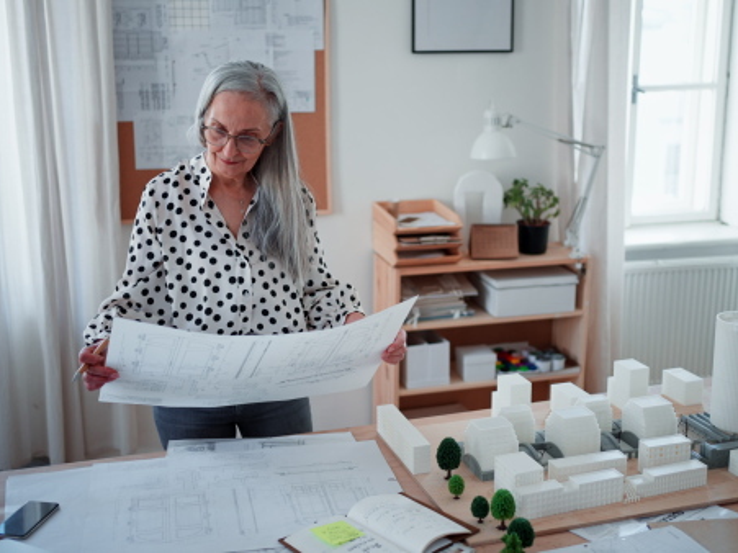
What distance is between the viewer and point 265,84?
1.98 meters

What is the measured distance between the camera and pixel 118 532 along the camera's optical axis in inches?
62.8

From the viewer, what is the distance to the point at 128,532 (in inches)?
62.9

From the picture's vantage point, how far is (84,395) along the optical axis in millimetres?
3431

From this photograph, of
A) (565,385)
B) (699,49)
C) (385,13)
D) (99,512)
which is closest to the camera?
(99,512)

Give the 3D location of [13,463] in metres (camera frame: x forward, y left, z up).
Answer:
(3.37, 1.32, -0.69)

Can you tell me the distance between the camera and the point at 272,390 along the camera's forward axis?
1.89m

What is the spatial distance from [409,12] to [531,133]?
27.8 inches

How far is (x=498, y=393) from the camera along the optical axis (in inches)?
84.5

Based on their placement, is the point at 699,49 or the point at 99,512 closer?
the point at 99,512

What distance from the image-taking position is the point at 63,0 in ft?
10.1

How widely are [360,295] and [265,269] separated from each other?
1624 millimetres

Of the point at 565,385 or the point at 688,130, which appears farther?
the point at 688,130

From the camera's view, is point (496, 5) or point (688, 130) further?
point (688, 130)

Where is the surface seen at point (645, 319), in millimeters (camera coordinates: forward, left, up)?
(4054, -1241, -195)

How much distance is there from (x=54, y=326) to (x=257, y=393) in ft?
5.35

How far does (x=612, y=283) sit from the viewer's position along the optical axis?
3758 mm

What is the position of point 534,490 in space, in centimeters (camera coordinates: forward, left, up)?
(166, -30, -39)

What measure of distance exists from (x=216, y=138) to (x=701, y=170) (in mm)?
3020

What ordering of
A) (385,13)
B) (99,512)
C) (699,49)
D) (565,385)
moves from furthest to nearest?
(699,49), (385,13), (565,385), (99,512)

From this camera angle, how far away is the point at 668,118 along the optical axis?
418 cm

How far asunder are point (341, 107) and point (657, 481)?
7.03ft

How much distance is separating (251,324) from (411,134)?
5.77ft
